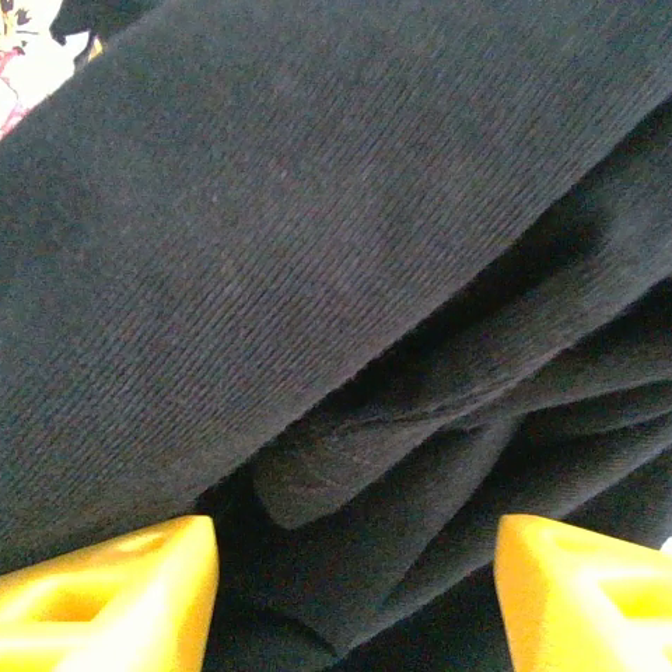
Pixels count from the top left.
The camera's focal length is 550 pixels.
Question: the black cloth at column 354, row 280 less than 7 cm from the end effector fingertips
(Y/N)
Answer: Y

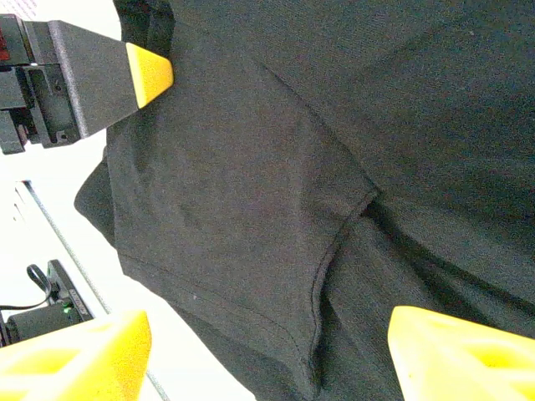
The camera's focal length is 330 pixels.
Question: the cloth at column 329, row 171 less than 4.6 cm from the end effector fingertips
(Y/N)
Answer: N

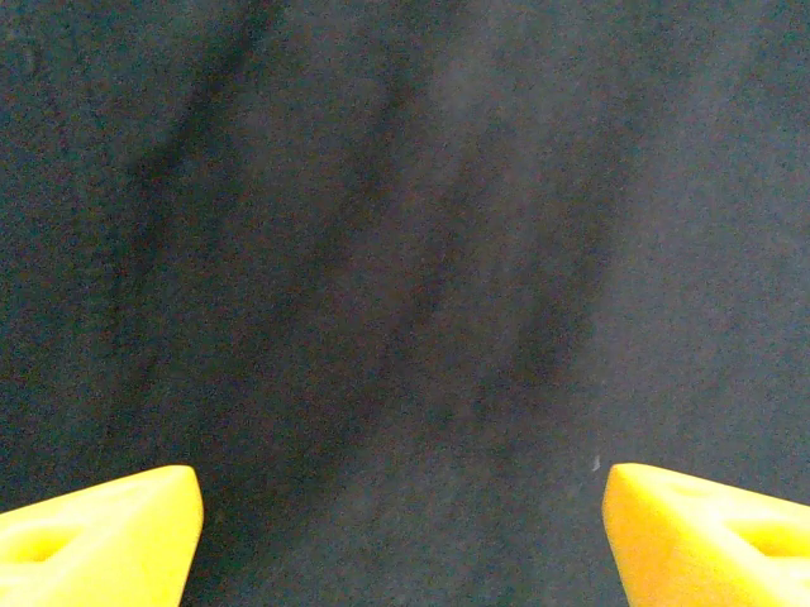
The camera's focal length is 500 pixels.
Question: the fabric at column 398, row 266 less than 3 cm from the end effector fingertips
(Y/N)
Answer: N

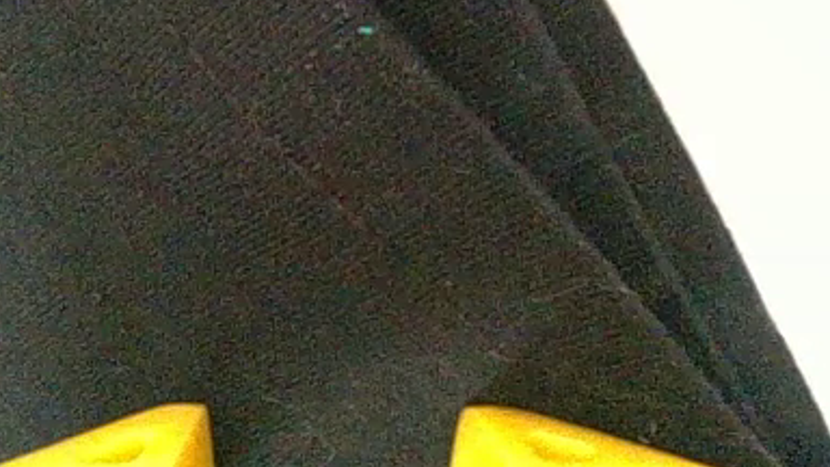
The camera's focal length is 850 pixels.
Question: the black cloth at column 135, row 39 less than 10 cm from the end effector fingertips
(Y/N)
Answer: Y

